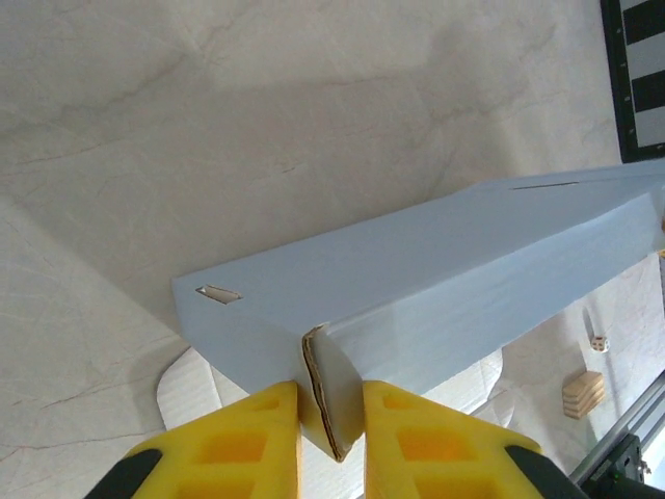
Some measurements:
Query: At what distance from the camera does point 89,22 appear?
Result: Its depth is about 6.9in.
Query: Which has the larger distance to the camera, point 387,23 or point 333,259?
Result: Looks like point 387,23.
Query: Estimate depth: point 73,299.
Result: About 6.6in from the camera.
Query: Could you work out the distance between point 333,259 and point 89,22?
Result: ~5.8in
